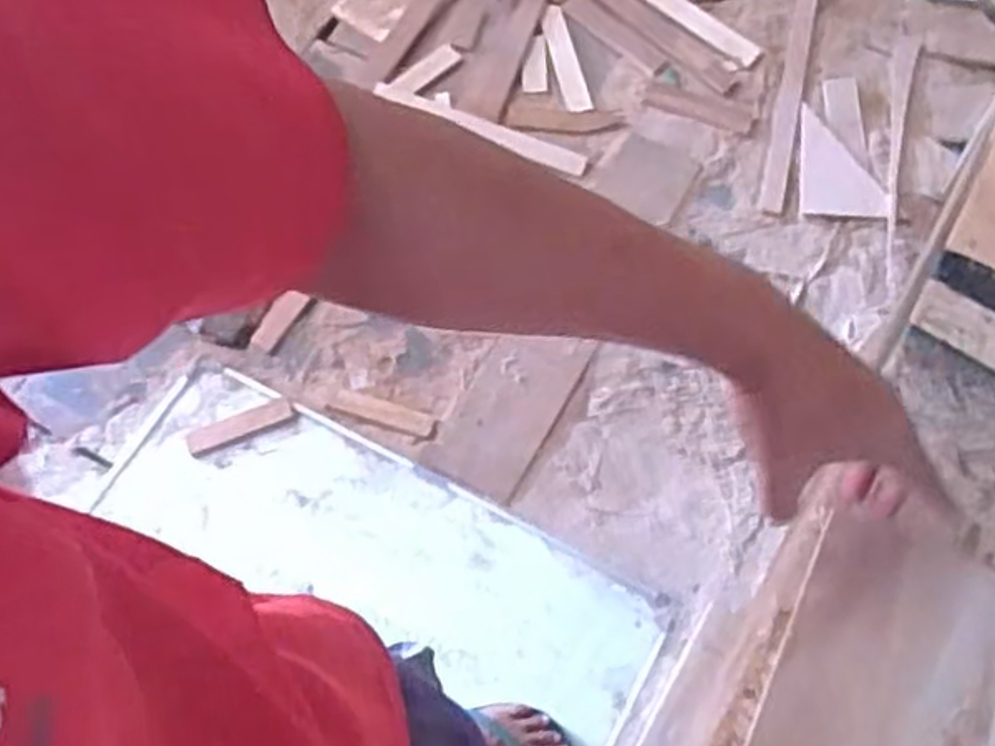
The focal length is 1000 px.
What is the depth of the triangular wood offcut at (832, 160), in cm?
164.3
